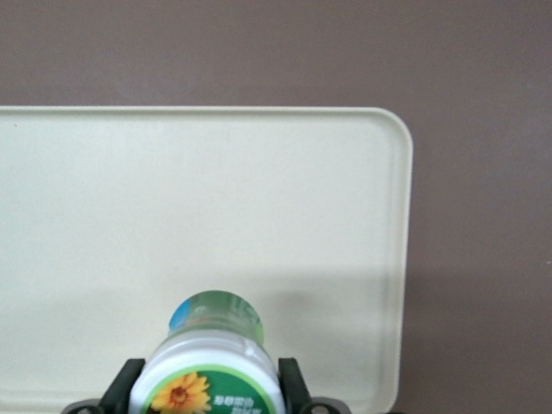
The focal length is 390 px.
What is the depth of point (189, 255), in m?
0.332
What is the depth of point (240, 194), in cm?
32.5
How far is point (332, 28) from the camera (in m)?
0.309
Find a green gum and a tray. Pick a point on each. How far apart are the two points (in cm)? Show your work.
Green gum: at (210, 394), depth ≈ 12.4 cm
Tray: at (174, 200), depth ≈ 32.7 cm
Gap across the image ≈ 9.5 cm
Depth gap = 32.7 - 12.4 = 20.3 cm
Distance = √(gap across the image² + depth gap²) = √(9.5² + 20.3²) = 22.4 cm
